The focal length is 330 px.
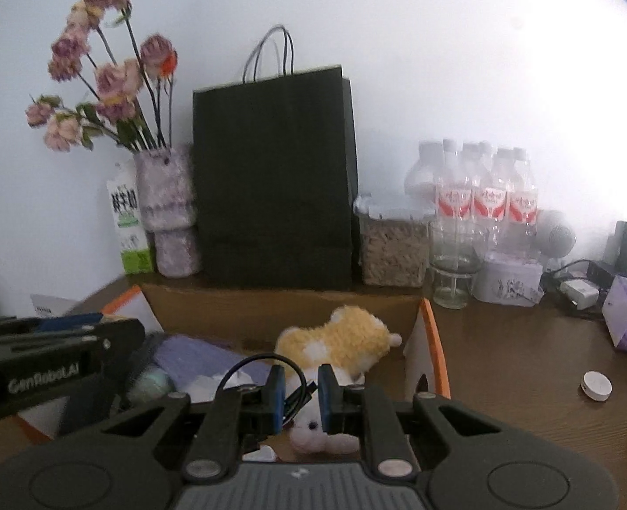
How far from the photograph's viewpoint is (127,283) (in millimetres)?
569

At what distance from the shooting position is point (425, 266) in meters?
0.473

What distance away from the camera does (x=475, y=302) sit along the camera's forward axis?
17.12 inches

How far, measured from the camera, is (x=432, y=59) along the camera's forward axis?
0.454 m

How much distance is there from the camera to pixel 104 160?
2.175 feet

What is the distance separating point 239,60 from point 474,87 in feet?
1.367

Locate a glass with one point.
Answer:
[454,264]

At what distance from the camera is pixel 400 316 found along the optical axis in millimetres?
306

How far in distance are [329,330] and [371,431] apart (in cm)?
20.4

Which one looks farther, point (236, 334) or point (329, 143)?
point (329, 143)

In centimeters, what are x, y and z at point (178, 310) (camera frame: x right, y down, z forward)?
(-16.1, 6.4, 36.2)

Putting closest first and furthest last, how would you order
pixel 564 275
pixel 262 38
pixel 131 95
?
pixel 131 95, pixel 564 275, pixel 262 38

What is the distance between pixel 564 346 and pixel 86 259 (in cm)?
109.1

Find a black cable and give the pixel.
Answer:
[280, 358]

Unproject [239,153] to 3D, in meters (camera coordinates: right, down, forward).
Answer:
(-0.111, -0.157, 0.478)

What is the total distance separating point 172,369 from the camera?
25.2cm

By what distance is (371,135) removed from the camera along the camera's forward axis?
52.8 cm

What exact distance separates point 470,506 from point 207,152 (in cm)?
53.3

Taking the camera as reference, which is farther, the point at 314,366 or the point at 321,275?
the point at 321,275
